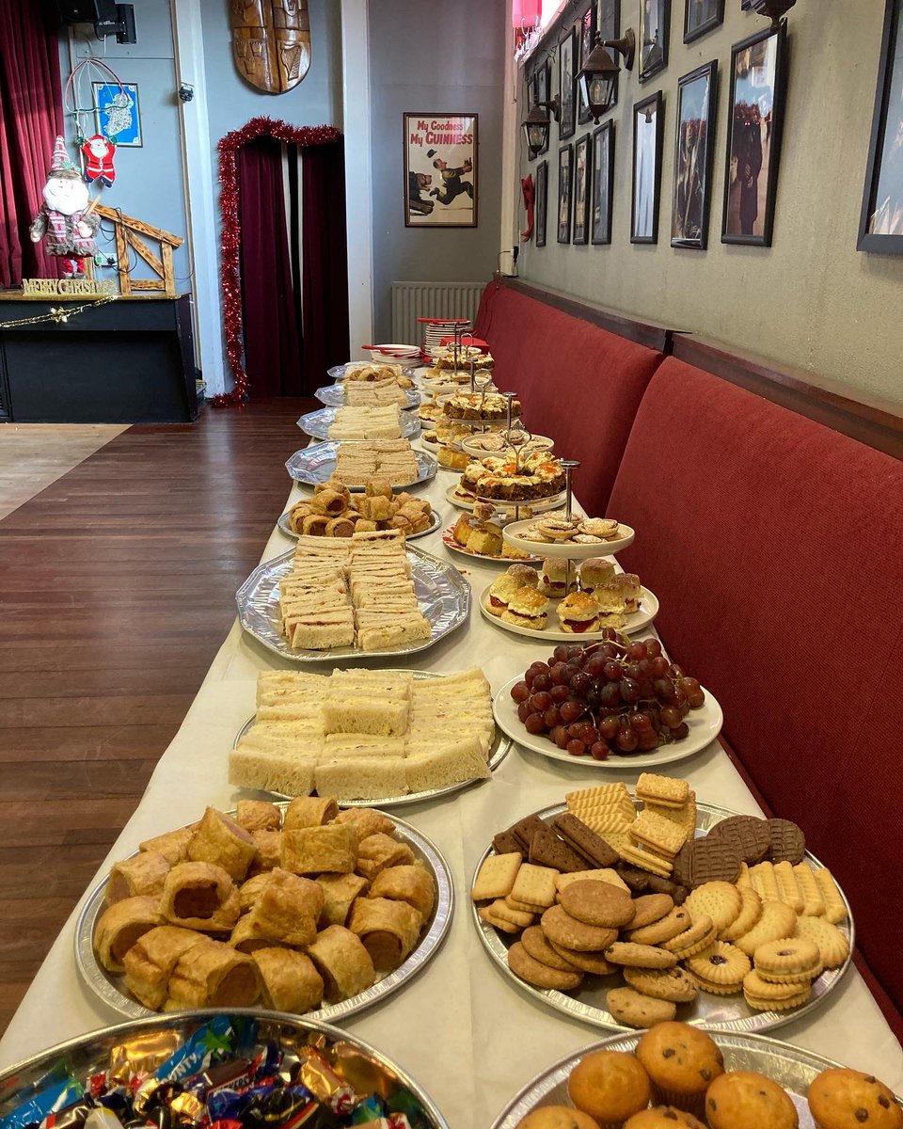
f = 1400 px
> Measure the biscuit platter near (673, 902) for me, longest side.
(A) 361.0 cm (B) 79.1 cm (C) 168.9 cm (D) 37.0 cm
(D) 37.0 cm
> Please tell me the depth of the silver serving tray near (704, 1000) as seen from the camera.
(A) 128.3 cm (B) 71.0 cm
(A) 128.3 cm
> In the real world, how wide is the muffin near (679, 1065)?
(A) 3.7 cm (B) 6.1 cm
(B) 6.1 cm
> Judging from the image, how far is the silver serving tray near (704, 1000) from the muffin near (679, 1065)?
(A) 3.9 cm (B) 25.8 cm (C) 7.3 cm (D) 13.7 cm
(D) 13.7 cm
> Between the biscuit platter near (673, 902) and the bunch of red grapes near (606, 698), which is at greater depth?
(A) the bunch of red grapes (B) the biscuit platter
(A) the bunch of red grapes
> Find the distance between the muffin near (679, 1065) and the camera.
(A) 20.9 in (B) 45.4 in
(B) 45.4 in
